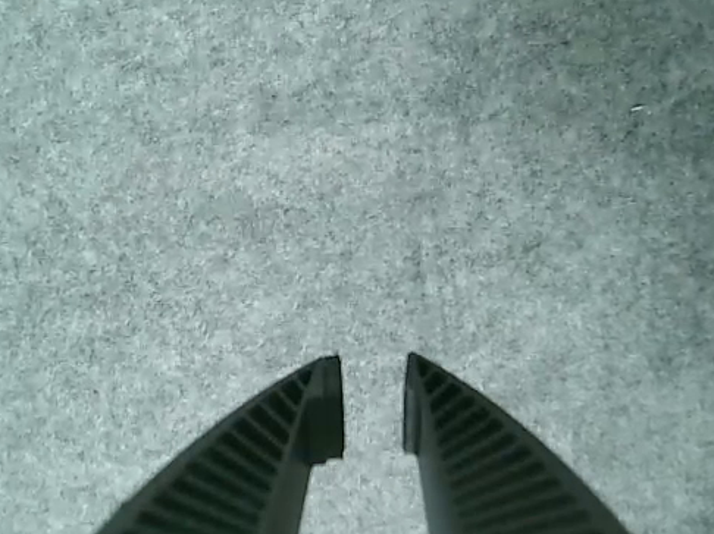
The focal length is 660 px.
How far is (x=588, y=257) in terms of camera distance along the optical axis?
244 mm

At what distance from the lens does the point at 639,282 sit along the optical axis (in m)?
0.241

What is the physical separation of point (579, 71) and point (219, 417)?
0.198 metres

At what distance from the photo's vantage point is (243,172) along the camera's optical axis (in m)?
0.265

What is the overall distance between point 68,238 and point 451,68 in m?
0.173

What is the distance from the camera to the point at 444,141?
0.811 ft

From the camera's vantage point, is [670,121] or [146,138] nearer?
[670,121]

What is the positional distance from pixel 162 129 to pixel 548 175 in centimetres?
15.3

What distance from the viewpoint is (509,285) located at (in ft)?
0.822

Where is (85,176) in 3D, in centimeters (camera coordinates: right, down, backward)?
(-11.2, -3.7, -27.9)

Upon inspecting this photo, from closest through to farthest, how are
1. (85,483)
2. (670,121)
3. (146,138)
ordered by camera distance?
(670,121) < (146,138) < (85,483)

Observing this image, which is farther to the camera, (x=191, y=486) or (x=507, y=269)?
(x=507, y=269)

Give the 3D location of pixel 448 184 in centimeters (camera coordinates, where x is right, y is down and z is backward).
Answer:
(3.5, -3.2, -25.0)

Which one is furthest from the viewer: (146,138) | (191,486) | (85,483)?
(85,483)

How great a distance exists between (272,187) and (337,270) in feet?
0.138

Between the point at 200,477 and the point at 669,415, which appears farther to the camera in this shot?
the point at 669,415

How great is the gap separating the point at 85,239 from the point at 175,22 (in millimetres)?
97

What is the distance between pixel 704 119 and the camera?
23.0cm

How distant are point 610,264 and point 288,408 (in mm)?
166

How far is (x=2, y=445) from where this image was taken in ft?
1.000

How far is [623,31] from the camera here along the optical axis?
0.758ft

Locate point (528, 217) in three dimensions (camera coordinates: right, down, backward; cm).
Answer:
(6.4, -1.8, -24.6)

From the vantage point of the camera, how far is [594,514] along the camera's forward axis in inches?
3.32
